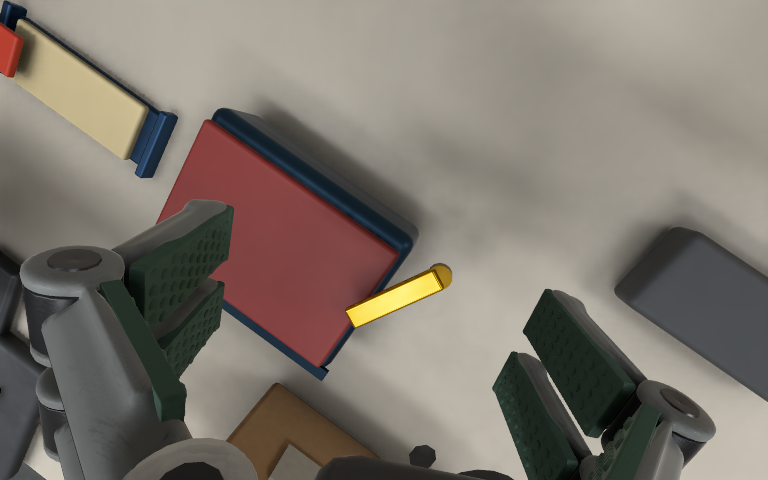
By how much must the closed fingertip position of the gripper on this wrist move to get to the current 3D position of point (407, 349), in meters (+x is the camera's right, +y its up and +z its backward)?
(0.022, -0.065, -0.158)

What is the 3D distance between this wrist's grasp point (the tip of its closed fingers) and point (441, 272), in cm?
7.2

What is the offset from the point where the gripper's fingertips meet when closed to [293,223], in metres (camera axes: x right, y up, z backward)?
(-0.055, 0.036, -0.090)

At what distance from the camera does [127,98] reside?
0.280 meters

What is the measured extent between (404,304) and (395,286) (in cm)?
1.1

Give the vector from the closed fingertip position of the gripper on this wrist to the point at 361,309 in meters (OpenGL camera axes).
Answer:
(-0.011, -0.016, -0.074)

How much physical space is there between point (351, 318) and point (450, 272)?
64mm

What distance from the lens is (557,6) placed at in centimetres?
22.4

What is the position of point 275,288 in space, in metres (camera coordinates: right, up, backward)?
(-0.072, -0.032, -0.235)

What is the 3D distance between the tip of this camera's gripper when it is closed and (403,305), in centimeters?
7.1

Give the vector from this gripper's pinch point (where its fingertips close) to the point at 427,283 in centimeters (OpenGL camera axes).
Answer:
(2.6, 0.1, -6.3)

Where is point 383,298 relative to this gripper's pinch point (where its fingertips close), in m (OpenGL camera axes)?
(0.002, -0.008, -0.070)

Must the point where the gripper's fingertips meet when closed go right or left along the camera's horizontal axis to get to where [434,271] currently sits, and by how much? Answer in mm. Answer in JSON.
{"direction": "right", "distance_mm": 30}

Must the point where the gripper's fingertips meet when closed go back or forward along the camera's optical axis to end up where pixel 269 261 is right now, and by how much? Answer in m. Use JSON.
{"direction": "forward", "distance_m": 0.099}

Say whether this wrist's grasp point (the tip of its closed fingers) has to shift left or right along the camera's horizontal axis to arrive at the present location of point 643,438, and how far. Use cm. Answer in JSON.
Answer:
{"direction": "right", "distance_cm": 5.5}

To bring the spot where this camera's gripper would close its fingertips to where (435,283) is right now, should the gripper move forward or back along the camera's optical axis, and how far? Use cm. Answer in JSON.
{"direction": "forward", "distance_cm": 6.2}

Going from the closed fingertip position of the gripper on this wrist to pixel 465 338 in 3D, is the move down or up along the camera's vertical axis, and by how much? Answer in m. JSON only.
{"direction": "down", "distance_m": 0.053}

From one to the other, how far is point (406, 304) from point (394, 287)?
0.012m

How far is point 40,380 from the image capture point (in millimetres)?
79

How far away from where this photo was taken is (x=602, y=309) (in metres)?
0.256
